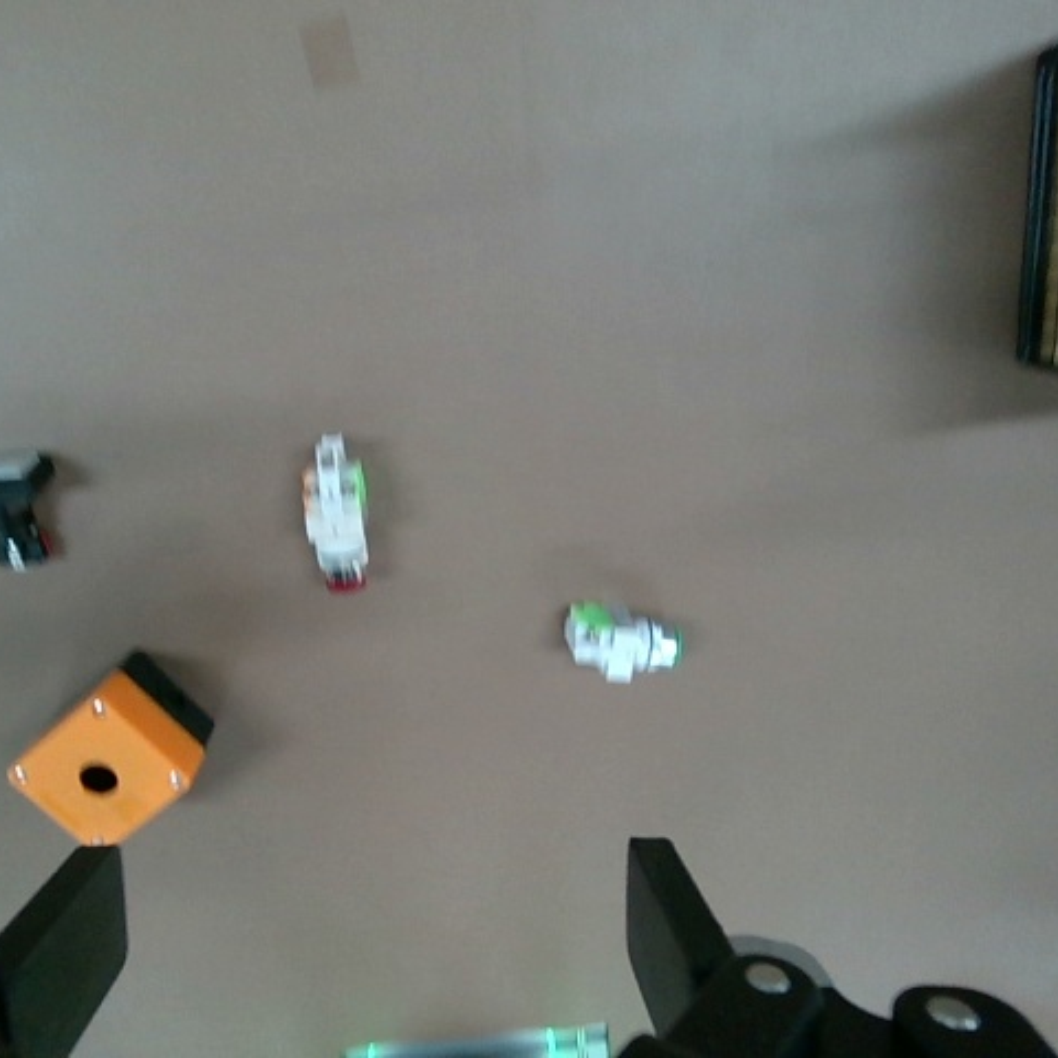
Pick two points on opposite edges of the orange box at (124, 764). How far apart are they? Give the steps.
Real size ≈ 7.4 cm
Edge pixels: (73, 710), (163, 806)
Size in pixels = √((163 - 73)² + (806 - 710)²) = 132 px
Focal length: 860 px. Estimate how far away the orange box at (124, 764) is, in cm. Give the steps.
Depth = focal length · real size / size in pixels = 860 · 7.4 / 132 = 48.2 cm
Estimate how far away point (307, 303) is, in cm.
45.5
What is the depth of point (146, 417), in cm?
47.3
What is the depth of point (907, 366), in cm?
47.1
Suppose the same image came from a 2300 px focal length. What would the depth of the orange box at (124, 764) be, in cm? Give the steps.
Depth = focal length · real size / size in pixels = 2300 · 7.4 / 132 = 128.9 cm
